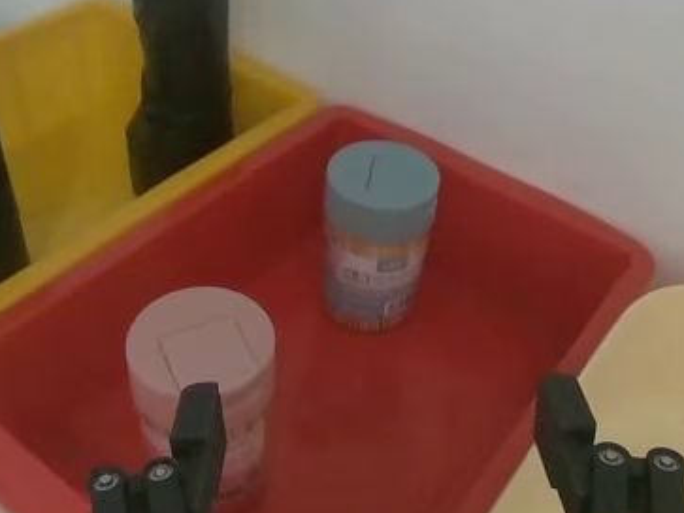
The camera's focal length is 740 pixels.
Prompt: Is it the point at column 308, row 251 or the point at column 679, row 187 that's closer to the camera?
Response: The point at column 679, row 187

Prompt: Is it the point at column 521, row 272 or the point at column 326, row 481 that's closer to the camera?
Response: The point at column 326, row 481

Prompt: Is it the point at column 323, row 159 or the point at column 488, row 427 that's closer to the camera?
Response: The point at column 488, row 427

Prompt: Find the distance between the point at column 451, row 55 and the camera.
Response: 35.0cm

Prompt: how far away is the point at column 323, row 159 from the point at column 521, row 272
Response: 11.6cm

